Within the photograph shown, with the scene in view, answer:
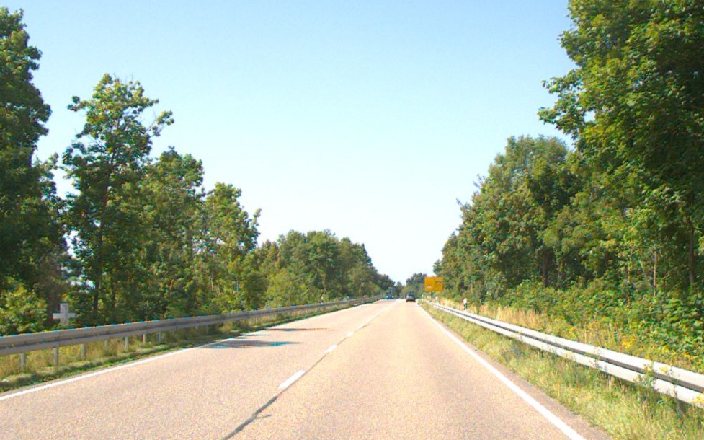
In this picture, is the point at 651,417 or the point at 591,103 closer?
the point at 651,417

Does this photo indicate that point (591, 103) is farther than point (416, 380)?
Yes

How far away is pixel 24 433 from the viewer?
41.9ft

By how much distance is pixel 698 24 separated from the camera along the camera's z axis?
24677 millimetres

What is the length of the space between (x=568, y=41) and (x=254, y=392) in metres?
12.6

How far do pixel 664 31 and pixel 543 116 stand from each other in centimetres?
592

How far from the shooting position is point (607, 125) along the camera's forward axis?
24.4m

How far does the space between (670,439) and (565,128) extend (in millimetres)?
19342

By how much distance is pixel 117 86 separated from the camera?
4980cm

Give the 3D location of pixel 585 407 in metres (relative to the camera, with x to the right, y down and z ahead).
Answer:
(2.98, 2.27, 14.61)

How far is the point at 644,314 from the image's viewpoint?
1060 inches

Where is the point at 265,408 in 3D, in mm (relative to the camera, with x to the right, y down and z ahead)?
(-1136, 2370, 15350)

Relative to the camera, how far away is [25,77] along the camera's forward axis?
47660mm

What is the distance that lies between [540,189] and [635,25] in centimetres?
2974

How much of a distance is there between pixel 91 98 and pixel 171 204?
19.4 m

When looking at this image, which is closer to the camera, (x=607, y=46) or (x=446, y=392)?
(x=446, y=392)

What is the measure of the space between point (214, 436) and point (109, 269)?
1492 inches

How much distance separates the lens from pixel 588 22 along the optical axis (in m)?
24.1

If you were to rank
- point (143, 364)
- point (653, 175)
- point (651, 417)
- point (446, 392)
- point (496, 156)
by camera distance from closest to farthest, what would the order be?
point (651, 417), point (446, 392), point (143, 364), point (653, 175), point (496, 156)

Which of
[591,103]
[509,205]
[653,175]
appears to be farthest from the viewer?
[509,205]

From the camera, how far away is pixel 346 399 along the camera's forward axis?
16.7 meters

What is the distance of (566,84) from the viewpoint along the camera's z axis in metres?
28.8

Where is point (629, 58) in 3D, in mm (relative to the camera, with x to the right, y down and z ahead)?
(5569, -3103, 23280)
